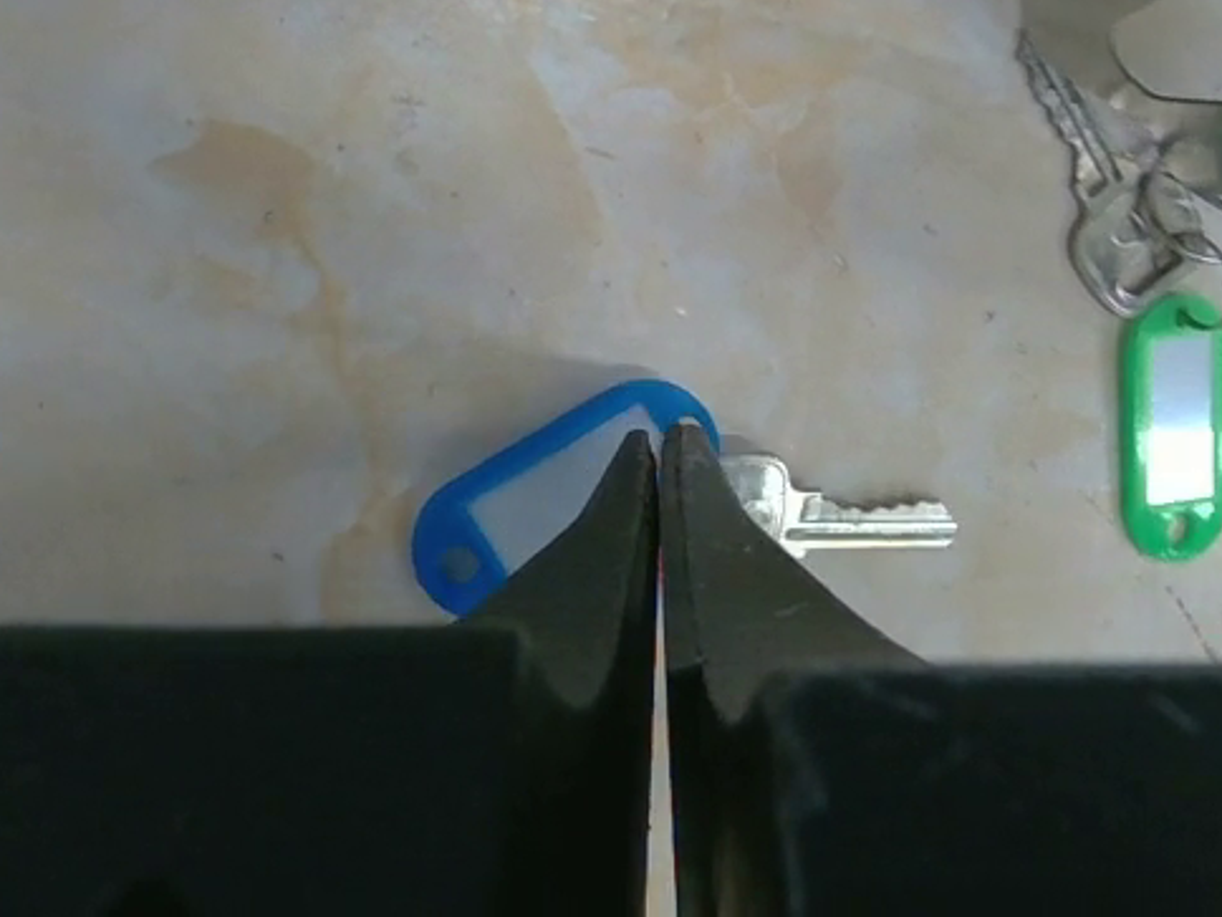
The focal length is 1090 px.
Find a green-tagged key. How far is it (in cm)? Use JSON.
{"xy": [1180, 354], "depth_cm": 19.4}
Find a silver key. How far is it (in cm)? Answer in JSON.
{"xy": [809, 524], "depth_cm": 18.0}
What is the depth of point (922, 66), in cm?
18.0
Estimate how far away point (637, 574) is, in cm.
9.5
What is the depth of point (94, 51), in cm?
14.7
